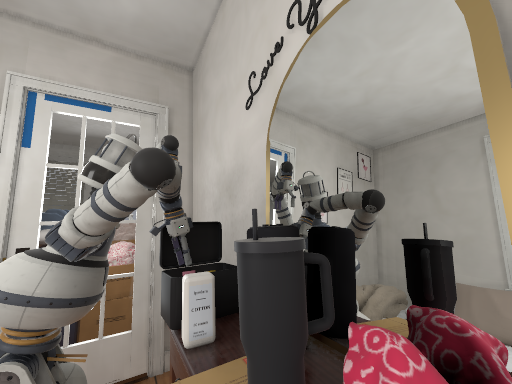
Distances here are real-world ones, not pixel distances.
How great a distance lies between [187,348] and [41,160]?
1702 mm

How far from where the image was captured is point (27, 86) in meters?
1.476

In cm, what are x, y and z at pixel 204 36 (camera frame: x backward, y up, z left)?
(-174.3, 123.4, 40.9)

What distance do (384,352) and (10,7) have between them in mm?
2580

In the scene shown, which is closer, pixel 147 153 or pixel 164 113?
pixel 147 153

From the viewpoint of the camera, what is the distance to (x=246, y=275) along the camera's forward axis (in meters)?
0.285

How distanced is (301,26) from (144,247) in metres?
1.704

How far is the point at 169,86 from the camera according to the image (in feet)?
6.523

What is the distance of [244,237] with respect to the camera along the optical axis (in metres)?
1.058

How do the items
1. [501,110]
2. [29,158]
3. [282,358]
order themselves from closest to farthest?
[282,358] < [501,110] < [29,158]

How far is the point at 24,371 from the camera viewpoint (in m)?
0.542

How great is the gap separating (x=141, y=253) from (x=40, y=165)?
88.3 centimetres

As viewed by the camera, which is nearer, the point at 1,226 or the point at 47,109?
the point at 1,226

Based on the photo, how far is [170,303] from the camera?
2.027 feet

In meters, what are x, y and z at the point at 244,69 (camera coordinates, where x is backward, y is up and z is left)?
(-1.135, 0.633, 0.059)

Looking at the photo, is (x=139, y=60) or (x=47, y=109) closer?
(x=47, y=109)

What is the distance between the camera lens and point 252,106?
104.2 cm

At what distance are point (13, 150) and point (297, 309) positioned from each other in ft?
6.517

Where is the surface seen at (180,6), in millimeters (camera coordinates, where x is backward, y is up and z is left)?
(-1500, 1268, 516)

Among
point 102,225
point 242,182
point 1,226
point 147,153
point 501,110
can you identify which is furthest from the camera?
point 1,226

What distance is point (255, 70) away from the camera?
103.1 centimetres

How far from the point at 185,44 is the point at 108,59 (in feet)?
2.057

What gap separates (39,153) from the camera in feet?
4.825
